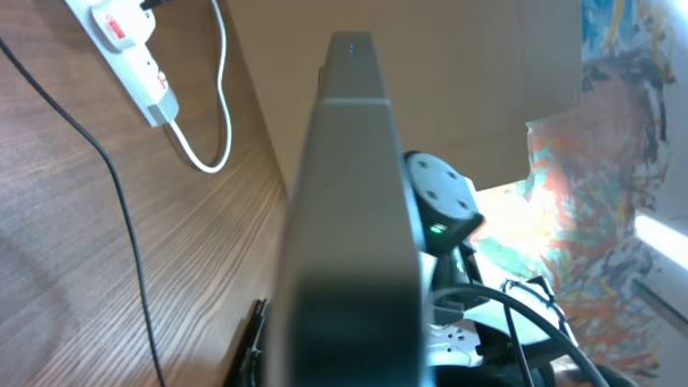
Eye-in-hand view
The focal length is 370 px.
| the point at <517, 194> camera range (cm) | 250 |
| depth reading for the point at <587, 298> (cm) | 273 |
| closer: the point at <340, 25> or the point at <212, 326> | point at <212, 326> |
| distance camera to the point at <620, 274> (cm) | 264 |
